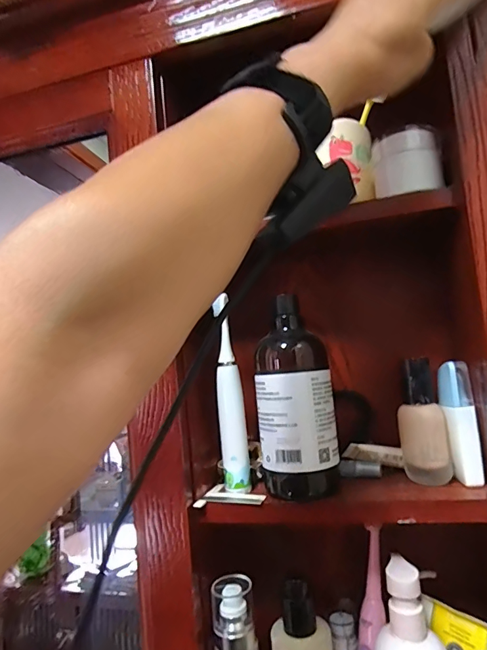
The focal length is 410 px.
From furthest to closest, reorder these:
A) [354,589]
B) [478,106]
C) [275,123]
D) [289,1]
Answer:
[354,589] → [289,1] → [478,106] → [275,123]

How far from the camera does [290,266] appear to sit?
17.19 inches

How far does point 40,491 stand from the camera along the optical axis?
12.6 centimetres

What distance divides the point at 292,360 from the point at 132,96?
287mm

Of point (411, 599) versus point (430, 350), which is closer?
point (411, 599)

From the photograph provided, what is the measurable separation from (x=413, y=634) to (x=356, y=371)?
0.222 metres

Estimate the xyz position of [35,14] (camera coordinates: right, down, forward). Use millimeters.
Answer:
(-202, -302, 403)

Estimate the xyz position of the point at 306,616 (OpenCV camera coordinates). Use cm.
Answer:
(5.4, 24.7, 35.1)

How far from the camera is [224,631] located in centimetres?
35.6

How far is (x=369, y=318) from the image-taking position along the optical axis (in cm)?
45.1

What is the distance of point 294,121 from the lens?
0.717 feet

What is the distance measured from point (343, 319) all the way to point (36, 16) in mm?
431

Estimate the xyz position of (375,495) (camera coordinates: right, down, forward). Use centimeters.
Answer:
(11.1, 14.4, 35.0)

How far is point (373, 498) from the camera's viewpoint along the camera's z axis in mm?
346

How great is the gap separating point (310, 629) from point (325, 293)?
0.309 meters

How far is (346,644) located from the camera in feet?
1.273

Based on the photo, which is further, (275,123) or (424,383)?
(424,383)

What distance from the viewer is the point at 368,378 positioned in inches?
16.99

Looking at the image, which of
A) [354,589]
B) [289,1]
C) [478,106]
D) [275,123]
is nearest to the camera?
[275,123]

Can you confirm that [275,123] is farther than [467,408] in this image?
No

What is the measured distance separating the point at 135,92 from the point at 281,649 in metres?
0.512

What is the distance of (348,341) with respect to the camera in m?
0.442
